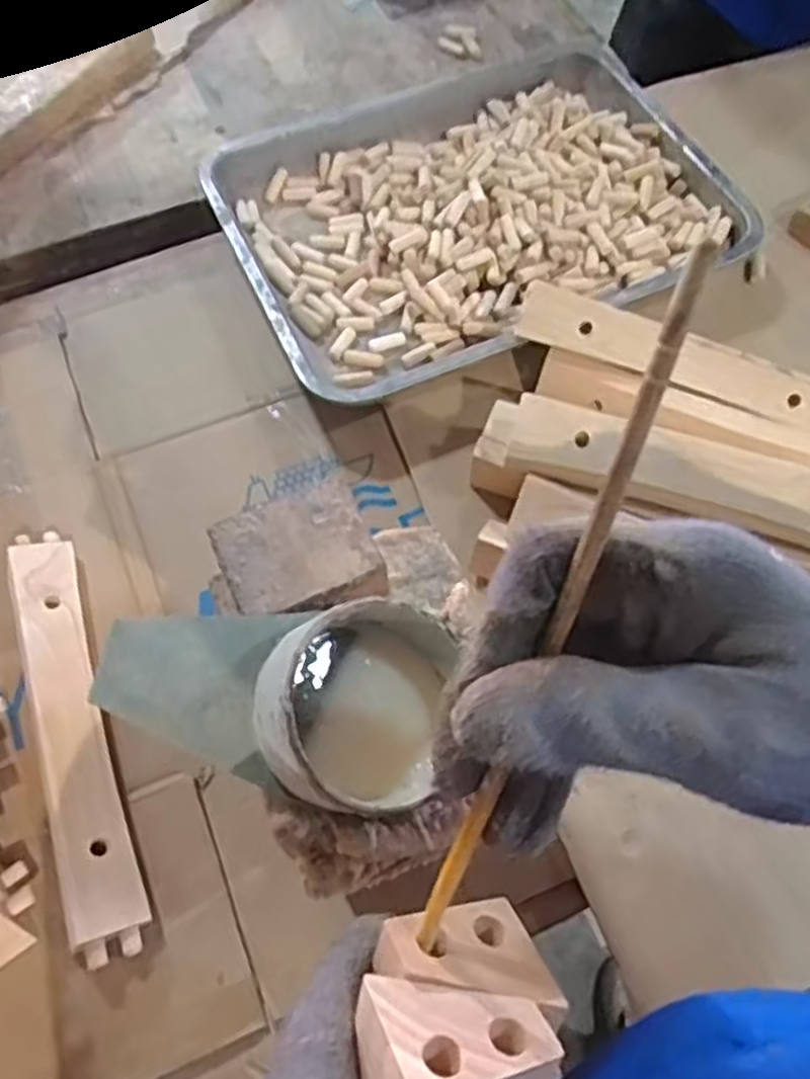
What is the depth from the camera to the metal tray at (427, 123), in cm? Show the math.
Opposite edges: (252, 293), (683, 130)
Physical span parallel to the image plane ≈ 39.1 cm
Apparent span = sqrt((683 - 252)^2 + (293 - 130)^2) = 461 px
Focal length ≈ 800 px
Depth = focal length * physical span / apparent span = 800 * 39.1 / 461 = 67.9 cm
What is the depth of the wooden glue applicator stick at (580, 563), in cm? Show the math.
Opposite edges: (710, 240), (423, 954)
Physical span parallel to the image plane ≈ 17.4 cm
Apparent span = sqrt((710 - 423)^2 + (954 - 240)^2) = 770 px
Depth = focal length * physical span / apparent span = 800 * 17.4 / 770 = 18.1 cm
